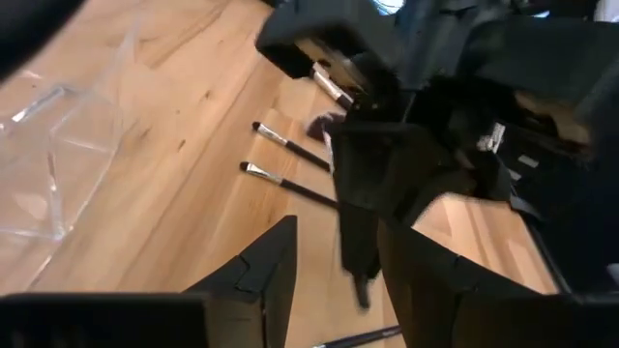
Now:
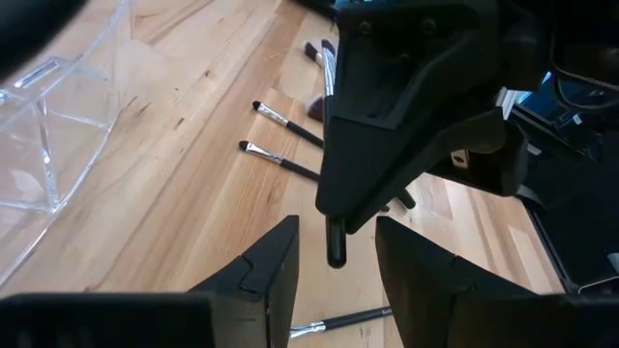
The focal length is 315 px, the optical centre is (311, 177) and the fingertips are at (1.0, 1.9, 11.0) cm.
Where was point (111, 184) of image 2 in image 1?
[115, 209]
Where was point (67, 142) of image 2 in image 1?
[72, 169]
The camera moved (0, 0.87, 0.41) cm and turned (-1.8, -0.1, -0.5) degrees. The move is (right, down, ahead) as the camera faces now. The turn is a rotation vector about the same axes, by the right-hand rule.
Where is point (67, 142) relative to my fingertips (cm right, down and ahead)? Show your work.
Same point in image 1: (72, 169)
Lens distortion: small
Without the rotation = (72, 169) rotated by (1.8, 0.1, 0.5) degrees = (73, 157)
Shift in y = 157 − 142 = 15 px
Pixels from centre = 157 − 177 = -20 px
Depth = (focal length × move down − pixels from centre × move ahead) / shift = (315 × 0.87 − (-20) × 0.41) / 15 = (274.05 − (-8.2)) / 15 = 282.25 / 15 = 18.8 cm
Right of the camera ≈ -14.8 cm
Down from the camera ≈ -2.1 cm
From the fingertips = (right, down, depth) − fingertips = (-14.8, -2.1, 18.8) − (1.0, 1.9, 11.0) = (-15.8, -4.0, 7.8) cm
Between the fingers? no
